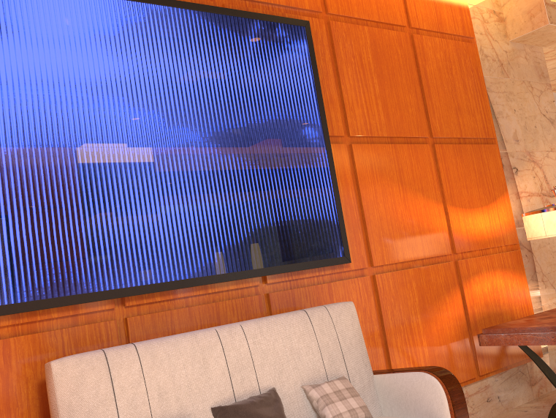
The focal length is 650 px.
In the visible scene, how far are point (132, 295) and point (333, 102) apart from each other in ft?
5.84

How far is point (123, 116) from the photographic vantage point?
298 cm

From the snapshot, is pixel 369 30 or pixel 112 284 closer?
pixel 112 284

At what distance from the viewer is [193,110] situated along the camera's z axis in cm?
323

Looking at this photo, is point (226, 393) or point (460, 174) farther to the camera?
point (460, 174)

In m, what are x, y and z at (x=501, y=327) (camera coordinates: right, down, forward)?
(1.37, 0.72, 4.04)

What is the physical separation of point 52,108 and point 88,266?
2.31 ft

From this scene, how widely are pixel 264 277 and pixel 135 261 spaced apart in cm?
77

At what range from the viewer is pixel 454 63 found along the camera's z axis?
188 inches

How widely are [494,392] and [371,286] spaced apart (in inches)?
51.5

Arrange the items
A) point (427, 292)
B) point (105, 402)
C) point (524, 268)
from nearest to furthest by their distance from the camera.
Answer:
point (105, 402)
point (427, 292)
point (524, 268)

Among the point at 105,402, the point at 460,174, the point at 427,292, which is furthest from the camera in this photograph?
the point at 460,174

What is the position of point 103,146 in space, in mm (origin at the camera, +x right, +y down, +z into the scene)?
(-788, -283, 2889)

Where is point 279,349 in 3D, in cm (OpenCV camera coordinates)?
(1, 64, 299)

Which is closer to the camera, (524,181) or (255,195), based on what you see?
(255,195)

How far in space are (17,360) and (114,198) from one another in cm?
78

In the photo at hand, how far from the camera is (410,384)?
3105mm

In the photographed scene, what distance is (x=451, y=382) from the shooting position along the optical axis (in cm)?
301

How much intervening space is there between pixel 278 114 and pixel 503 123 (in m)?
2.35

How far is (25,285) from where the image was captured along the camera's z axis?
258 cm

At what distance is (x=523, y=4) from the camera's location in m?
5.28

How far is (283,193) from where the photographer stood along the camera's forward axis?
137 inches

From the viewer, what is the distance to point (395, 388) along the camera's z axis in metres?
3.18
